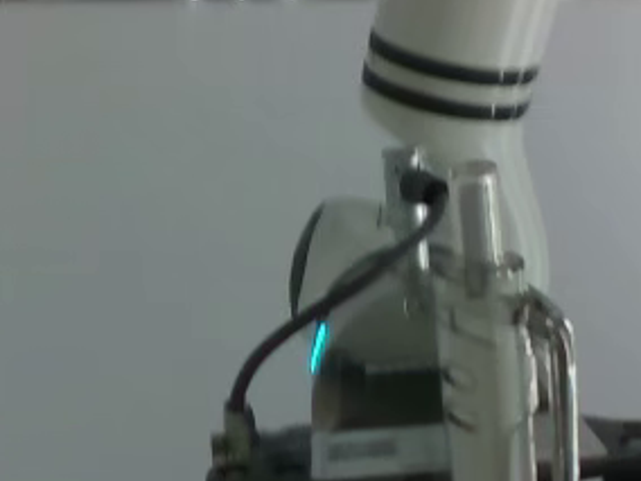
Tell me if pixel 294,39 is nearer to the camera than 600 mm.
No

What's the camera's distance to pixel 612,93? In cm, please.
Along the camera's viewing axis, pixel 612,93 is 89 cm out.

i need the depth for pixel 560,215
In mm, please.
Pixel 560,215 appears at a camera distance of 901 mm.

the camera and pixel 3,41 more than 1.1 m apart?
No

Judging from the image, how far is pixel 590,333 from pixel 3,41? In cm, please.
Pixel 3,41 lies at a distance from pixel 590,333 of about 43 cm.

